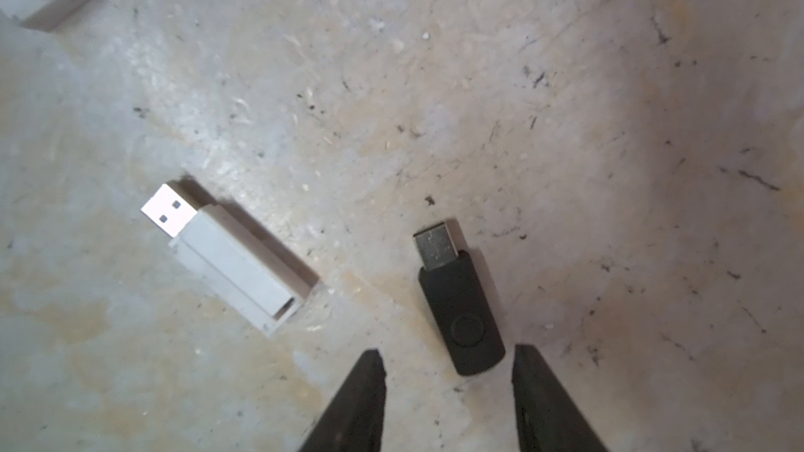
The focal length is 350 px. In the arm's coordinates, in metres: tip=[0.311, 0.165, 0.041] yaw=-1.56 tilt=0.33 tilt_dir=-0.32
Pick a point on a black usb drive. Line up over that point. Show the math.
Black usb drive: pixel (447, 276)
Where the gripper would land: (439, 328)
Offset right in the image ≈ 0.003 m
Offset up in the image ≈ 0.017 m
Image right, in the arm's axes = (cos(yaw), sin(yaw)) = (cos(-1.56), sin(-1.56)) = (0.011, -1.000)
Image up, in the arm's axes = (-sin(yaw), cos(yaw)) = (1.000, 0.011)
Move = offset right * image right + offset up * image up = 0.003 * (0.011, -1.000) + 0.017 * (1.000, 0.011) = (0.017, -0.003) m
Target = tip + move = (0.311, 0.165) + (0.017, -0.003) = (0.328, 0.162) m
Length of the move = sqrt(0.017^2 + (-0.003)^2) = 0.017 m
Lined up to begin with (within 0.02 m)? 0.017 < 0.02, so yes
